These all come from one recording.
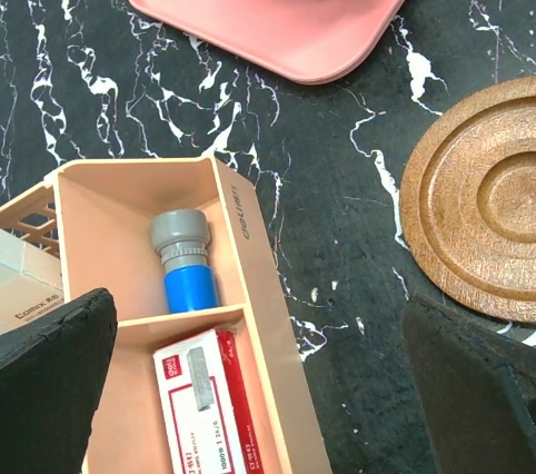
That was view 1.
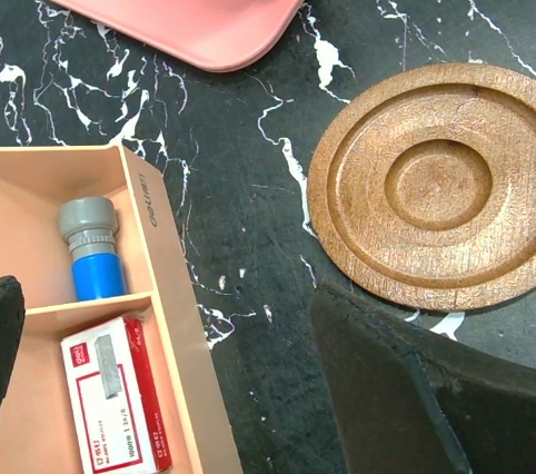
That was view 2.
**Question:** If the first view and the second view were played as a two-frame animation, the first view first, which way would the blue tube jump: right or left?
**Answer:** Left

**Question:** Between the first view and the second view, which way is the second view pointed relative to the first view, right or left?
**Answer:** Right

